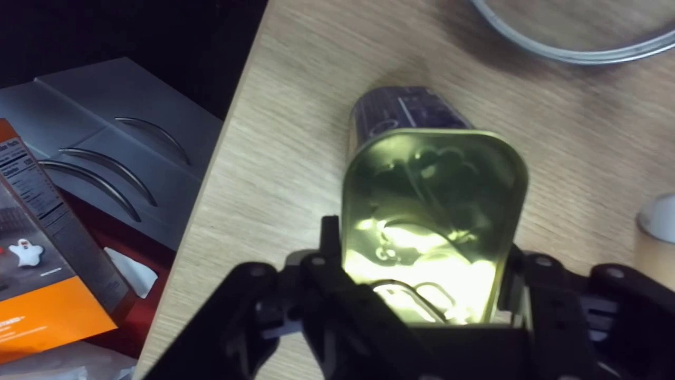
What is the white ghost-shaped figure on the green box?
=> The box is orange and black, not green.
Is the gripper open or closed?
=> The gripper is partly open, with its fingers on either side of a shiny tin.
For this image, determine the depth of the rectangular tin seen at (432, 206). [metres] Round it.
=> The rectangular tin seen at (432, 206) sits about 0.13 m away.
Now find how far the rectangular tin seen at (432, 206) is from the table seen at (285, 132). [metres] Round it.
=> Roughly 0.11 m in a straight line.
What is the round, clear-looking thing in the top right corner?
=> It looks like the rim of a round glass or metal dish.
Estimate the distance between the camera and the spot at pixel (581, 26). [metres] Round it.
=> It's about 0.19 m away.
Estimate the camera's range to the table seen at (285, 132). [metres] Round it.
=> Close to 0.21 m.
